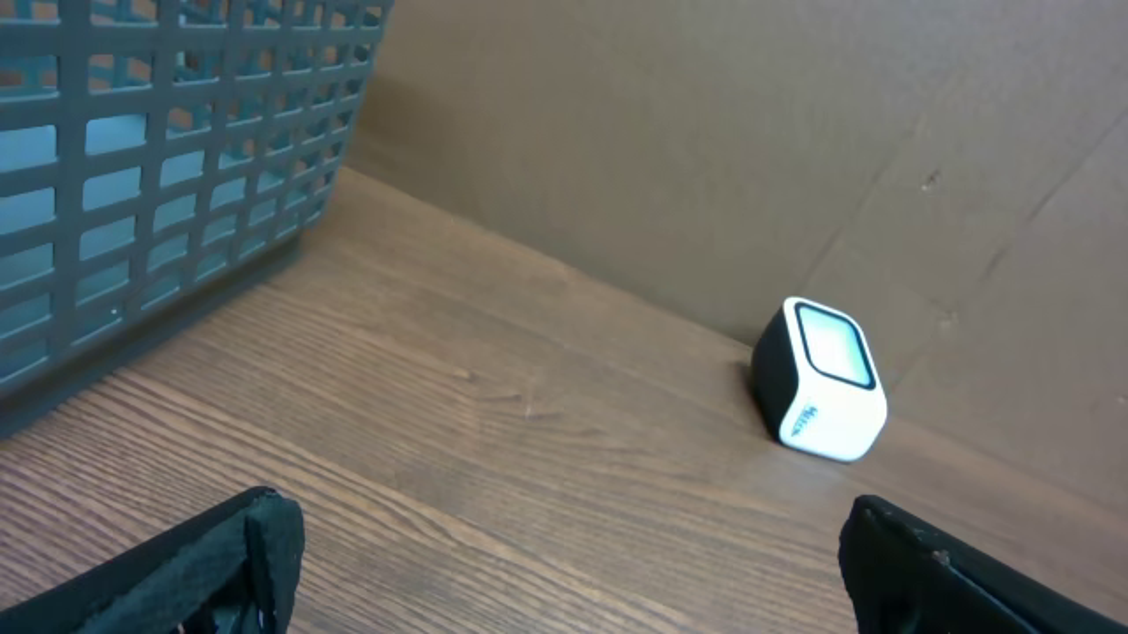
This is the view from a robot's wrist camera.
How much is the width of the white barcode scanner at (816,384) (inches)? approximately 4.7 in
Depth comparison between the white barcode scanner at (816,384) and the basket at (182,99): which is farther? the white barcode scanner
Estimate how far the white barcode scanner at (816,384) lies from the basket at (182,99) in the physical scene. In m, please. approximately 0.452 m
